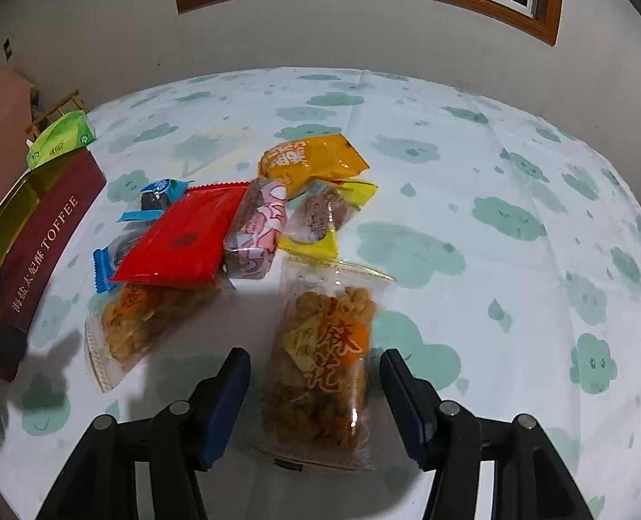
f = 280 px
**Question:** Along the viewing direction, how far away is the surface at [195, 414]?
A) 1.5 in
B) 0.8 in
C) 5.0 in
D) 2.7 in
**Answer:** D) 2.7 in

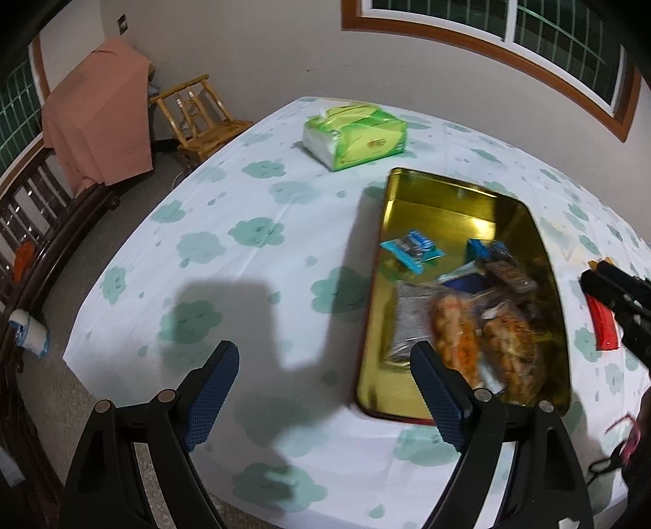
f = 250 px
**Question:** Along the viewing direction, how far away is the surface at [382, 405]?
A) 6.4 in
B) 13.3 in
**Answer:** A) 6.4 in

